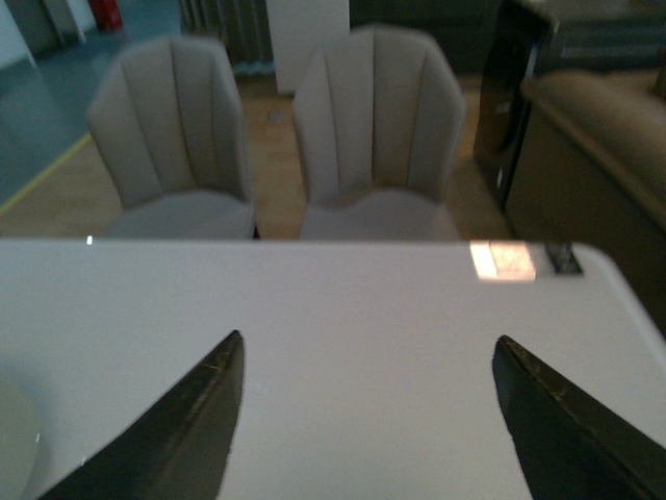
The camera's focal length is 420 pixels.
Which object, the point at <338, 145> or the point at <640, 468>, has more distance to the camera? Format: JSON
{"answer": "point at <338, 145>"}

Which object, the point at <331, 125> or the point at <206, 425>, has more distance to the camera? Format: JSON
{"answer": "point at <331, 125>"}

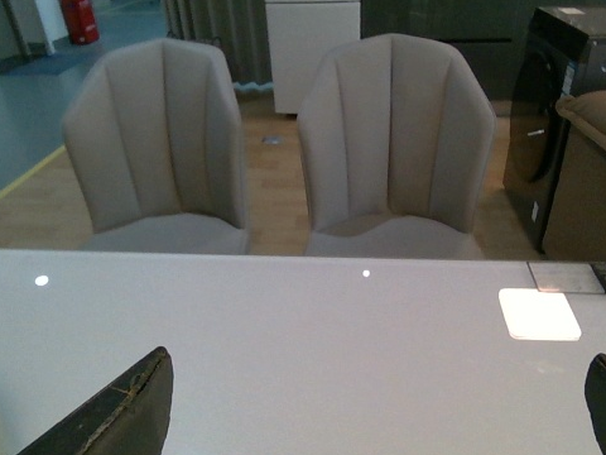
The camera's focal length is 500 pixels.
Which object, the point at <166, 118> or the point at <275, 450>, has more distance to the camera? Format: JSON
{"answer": "point at <166, 118>"}

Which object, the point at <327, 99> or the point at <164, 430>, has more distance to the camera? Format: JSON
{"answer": "point at <327, 99>"}

